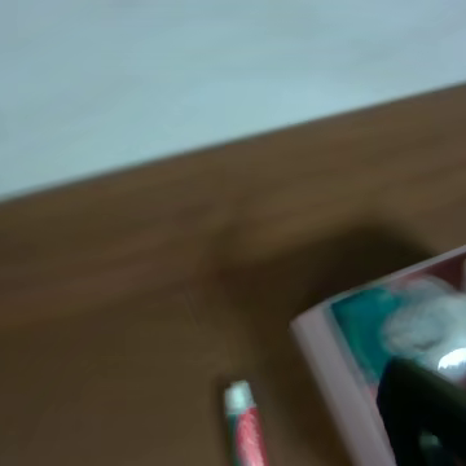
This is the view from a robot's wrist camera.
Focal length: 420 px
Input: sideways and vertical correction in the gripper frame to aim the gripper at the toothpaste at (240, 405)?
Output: 5.2cm right / 24.7cm down.
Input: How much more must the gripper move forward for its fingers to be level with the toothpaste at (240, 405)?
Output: Approximately 21.2cm.
